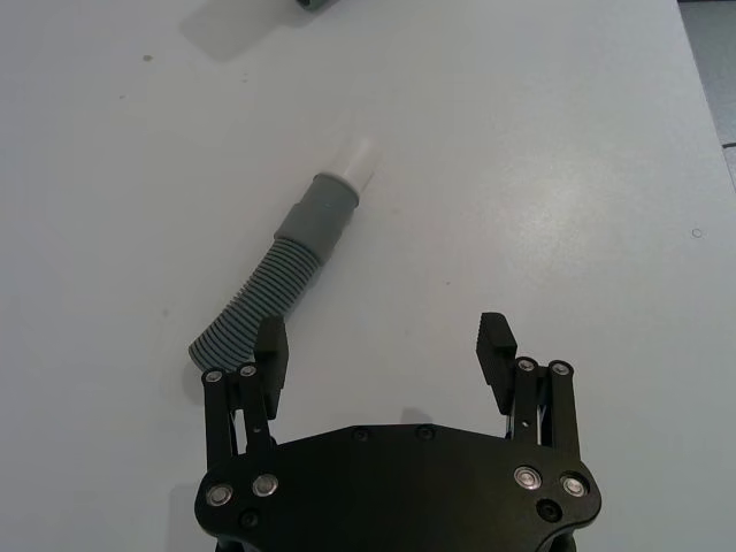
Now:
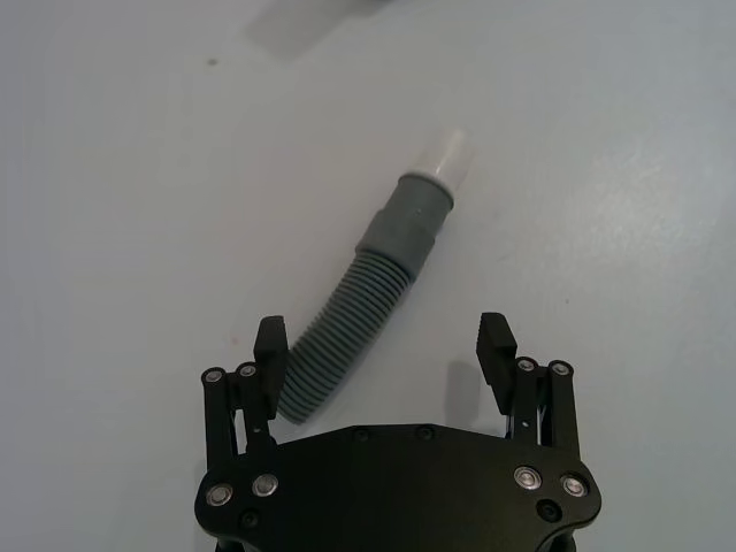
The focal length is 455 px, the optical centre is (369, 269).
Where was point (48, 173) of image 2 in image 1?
out of view
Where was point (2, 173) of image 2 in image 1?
out of view
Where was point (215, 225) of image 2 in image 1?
[152, 205]
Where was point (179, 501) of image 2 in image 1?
[107, 446]
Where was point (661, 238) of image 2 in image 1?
[539, 241]
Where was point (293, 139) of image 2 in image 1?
[231, 129]
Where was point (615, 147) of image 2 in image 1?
[514, 161]
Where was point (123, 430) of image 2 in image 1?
[57, 385]
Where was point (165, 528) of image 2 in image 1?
[92, 467]
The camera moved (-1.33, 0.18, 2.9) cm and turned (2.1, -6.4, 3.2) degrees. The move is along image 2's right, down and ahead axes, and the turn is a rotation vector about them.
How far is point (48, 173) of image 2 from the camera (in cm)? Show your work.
Same point in image 1: out of view, so can't triangulate
Depth ≈ 22.1 cm
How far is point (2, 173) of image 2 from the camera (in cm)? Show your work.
Same point in image 1: out of view, so can't triangulate
Depth ≈ 22.2 cm
